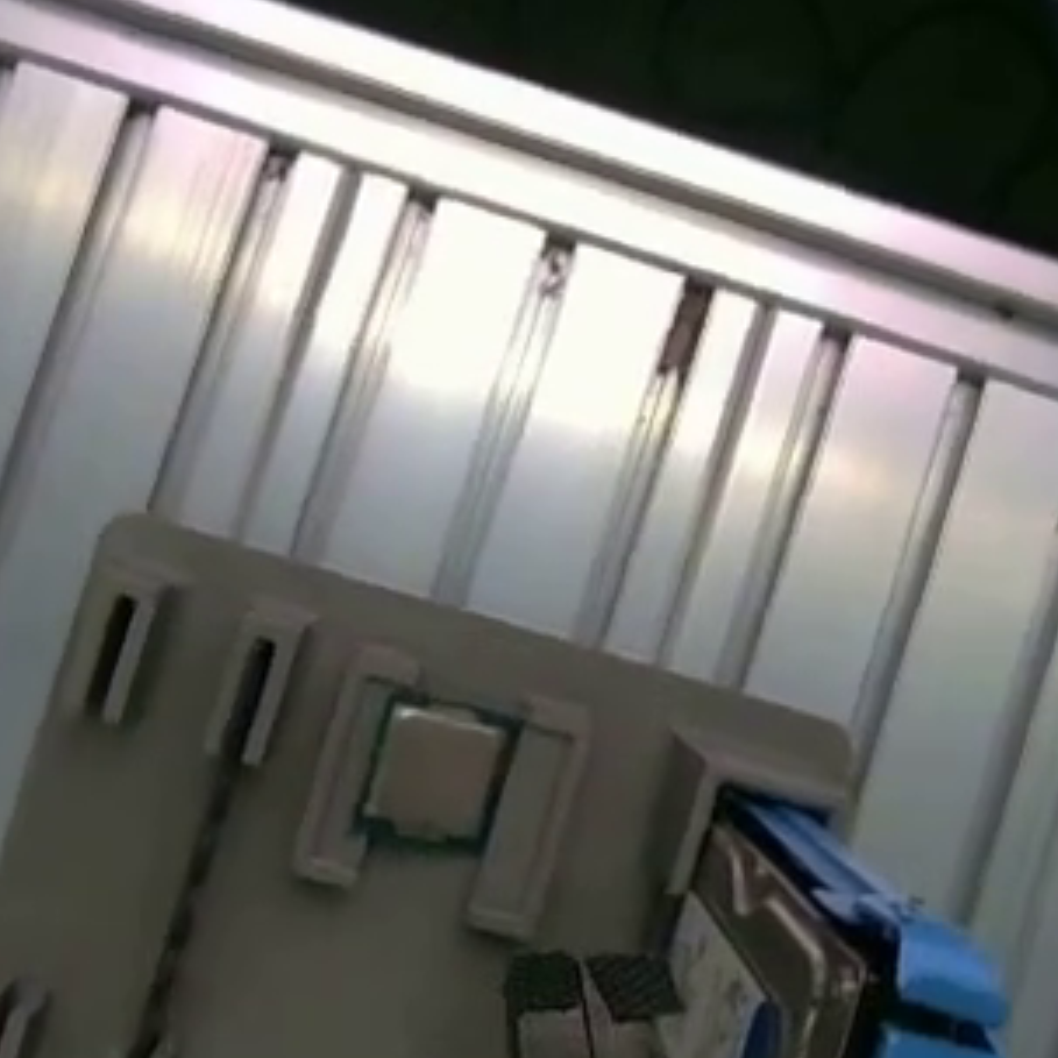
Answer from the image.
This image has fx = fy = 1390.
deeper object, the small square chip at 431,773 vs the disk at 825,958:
small square chip
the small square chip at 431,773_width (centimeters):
3.0
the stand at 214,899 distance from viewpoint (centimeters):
36.1
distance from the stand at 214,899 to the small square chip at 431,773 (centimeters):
6.7
